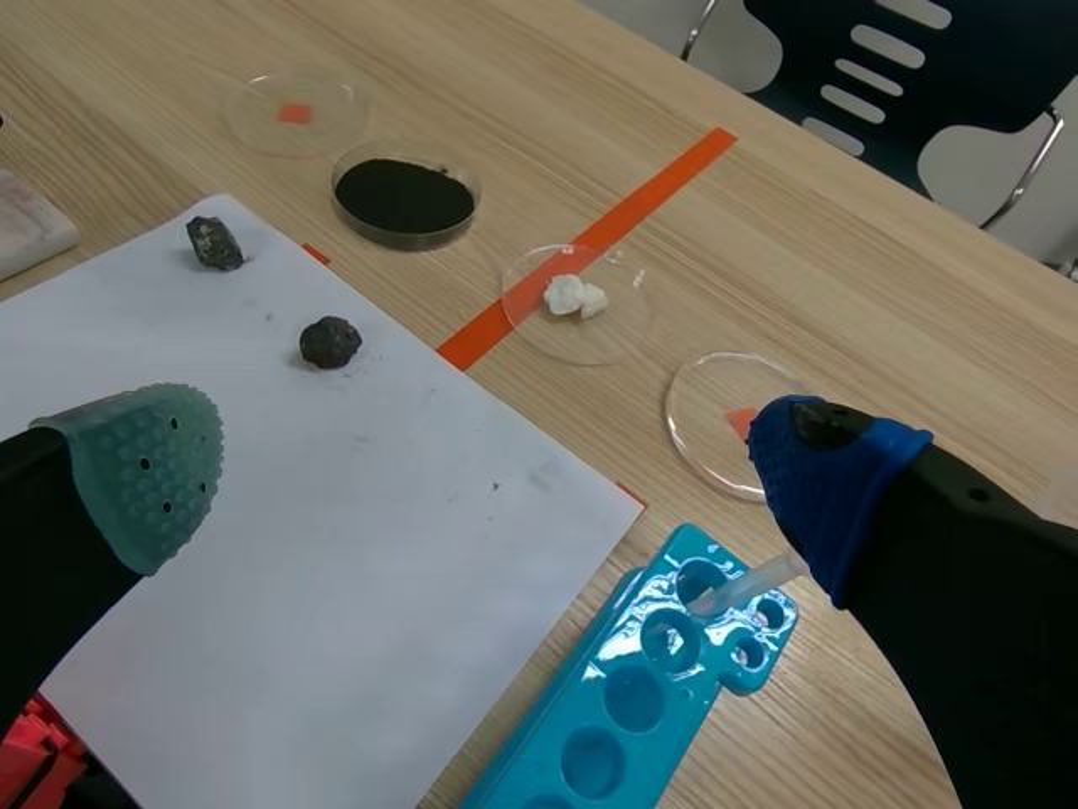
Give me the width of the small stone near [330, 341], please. 26 millimetres
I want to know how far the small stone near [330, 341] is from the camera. 310 millimetres
